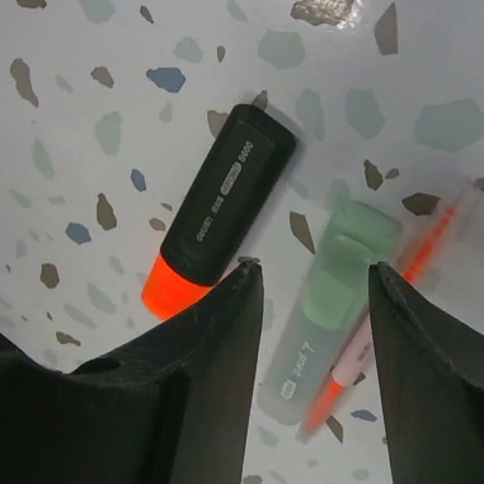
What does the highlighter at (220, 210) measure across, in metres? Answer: 0.026
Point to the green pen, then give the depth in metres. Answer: (328, 304), 0.173m
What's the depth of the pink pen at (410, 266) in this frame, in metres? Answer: 0.168
